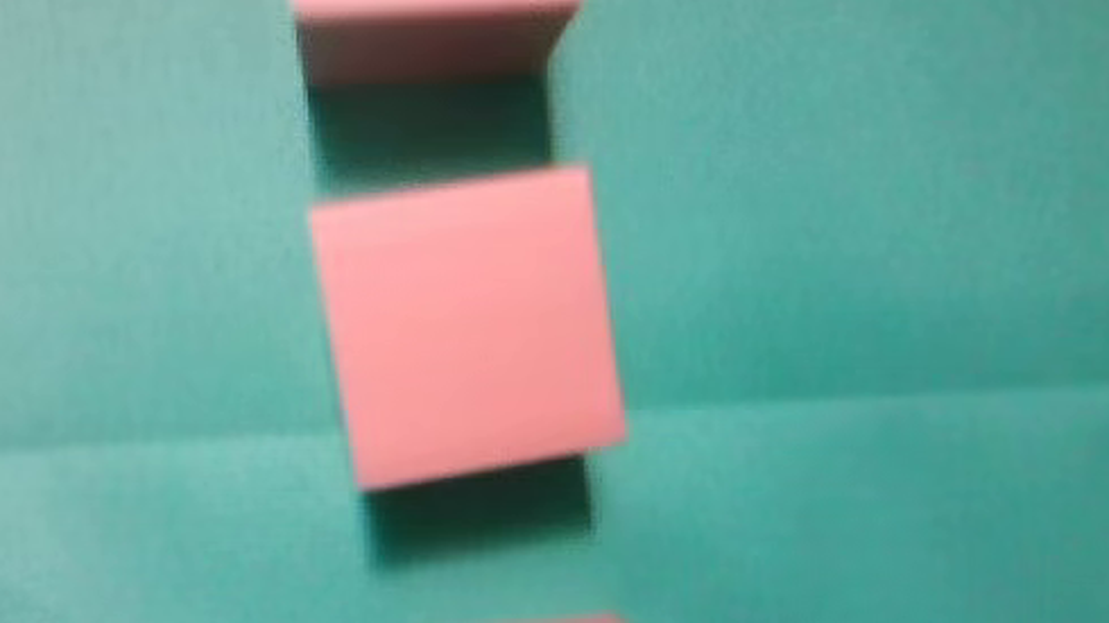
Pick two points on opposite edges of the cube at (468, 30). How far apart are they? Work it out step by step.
Actual size ~ 2.9 cm
Edges: (297, 30), (562, 30)
Size in pixels = 562 - 297 = 265 px
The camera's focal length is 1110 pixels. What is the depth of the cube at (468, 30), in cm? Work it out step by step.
Depth = focal length * actual size / size in pixels = 1110 * 2.9 / 265 = 12.1 cm
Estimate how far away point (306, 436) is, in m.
0.146
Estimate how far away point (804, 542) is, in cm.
15.6
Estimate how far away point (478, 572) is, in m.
0.151
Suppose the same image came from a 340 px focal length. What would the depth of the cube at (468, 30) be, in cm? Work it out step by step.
Depth = focal length * actual size / size in pixels = 340 * 2.9 / 265 = 3.7 cm
